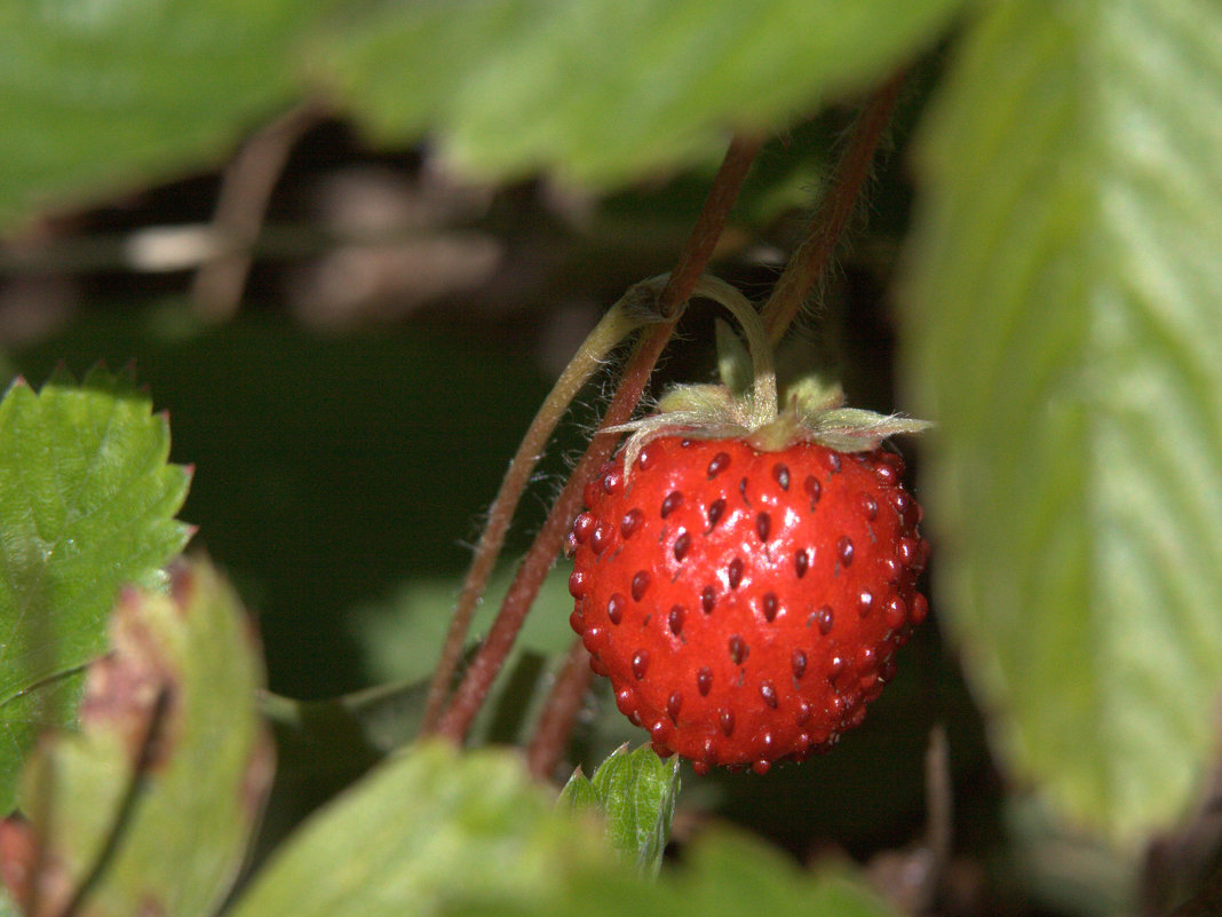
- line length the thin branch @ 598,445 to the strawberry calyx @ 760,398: 0.3 inches
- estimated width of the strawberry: 0.5 inches
